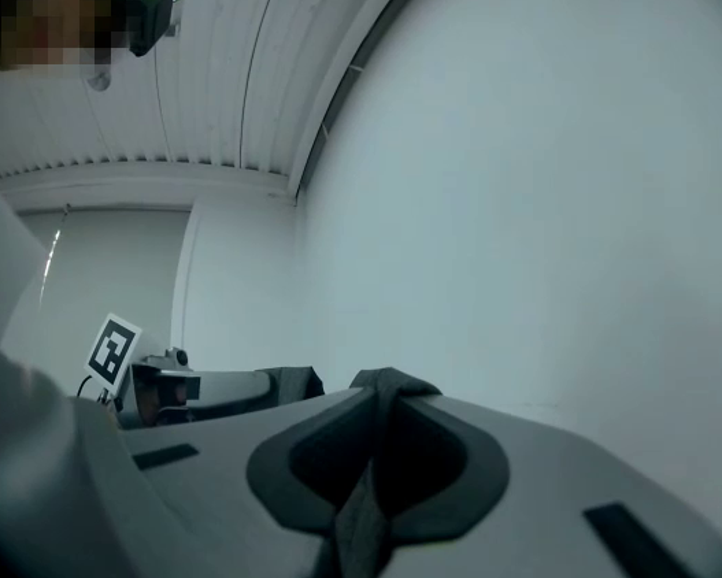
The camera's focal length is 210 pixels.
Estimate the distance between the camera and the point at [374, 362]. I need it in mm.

683

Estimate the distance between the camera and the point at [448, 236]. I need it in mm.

424

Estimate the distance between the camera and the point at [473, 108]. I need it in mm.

342

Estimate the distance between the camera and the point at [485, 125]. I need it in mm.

320

